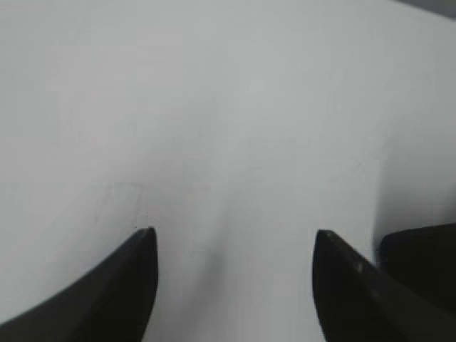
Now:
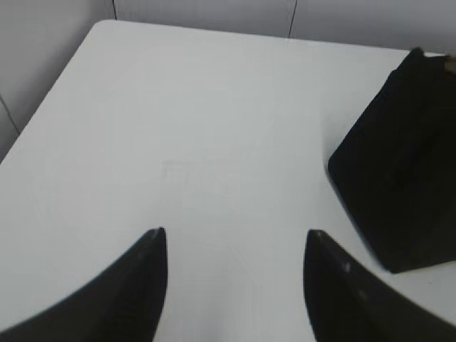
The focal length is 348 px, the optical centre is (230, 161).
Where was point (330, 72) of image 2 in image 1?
out of view
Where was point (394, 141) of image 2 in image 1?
out of view
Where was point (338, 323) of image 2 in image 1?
on the gripper
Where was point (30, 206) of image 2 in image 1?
out of view
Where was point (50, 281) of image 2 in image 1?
out of view
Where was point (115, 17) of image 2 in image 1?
out of view
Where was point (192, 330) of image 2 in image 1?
out of view
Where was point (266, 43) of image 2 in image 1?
out of view
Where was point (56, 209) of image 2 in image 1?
out of view
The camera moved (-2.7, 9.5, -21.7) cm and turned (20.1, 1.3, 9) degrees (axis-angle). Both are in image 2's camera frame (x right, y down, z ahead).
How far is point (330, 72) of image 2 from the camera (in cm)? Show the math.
Match in image 1: out of view, so can't triangulate
Depth by eye ≈ 57.2 cm
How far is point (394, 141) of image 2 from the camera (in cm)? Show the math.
Match in image 1: out of view, so can't triangulate
Depth by eye ≈ 31.5 cm
